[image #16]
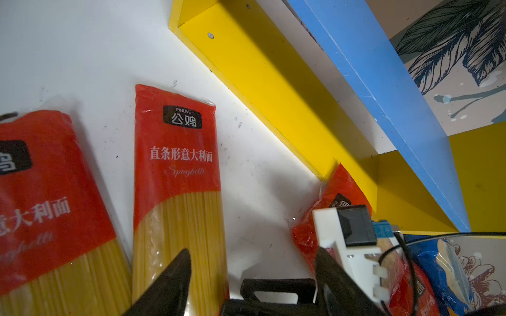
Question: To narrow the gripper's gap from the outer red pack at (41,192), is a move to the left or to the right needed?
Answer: Left

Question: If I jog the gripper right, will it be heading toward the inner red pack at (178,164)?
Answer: No

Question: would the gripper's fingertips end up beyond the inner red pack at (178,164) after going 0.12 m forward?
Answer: Yes

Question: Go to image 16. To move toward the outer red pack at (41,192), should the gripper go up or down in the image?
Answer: Up

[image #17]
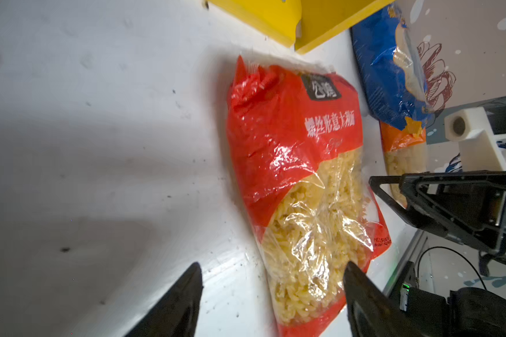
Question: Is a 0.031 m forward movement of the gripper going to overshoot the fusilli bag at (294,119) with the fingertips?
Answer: No

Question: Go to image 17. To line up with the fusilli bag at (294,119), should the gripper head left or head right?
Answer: Right

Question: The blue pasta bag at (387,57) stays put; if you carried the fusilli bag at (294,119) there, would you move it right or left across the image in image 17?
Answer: Right

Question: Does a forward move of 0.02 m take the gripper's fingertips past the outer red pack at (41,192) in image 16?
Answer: No

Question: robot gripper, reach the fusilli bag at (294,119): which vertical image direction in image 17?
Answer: Up

